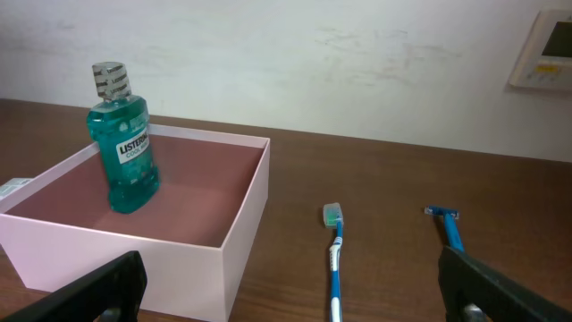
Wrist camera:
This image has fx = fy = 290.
For the log: distance between the white panel seen at (544, 48) and the surface at (139, 155) (centimeters)? Reply in plain English.
As the crow flies, the white panel seen at (544, 48) to the surface at (139, 155) is 66.5 cm.

Report the depth value at the white panel seen at (544, 48). [centimeters] Reply in plain English.
In this image, the depth of the white panel seen at (544, 48) is roughly 49.5 cm.

depth of the surface at (139, 155)
[centimeters] Reply in plain English.
The distance from the camera to the surface at (139, 155) is 34.5 cm.

Need depth of the surface at (479, 40) from the camera. [centimeters] Reply in plain English.
The image puts the surface at (479, 40) at a depth of 50.7 cm.

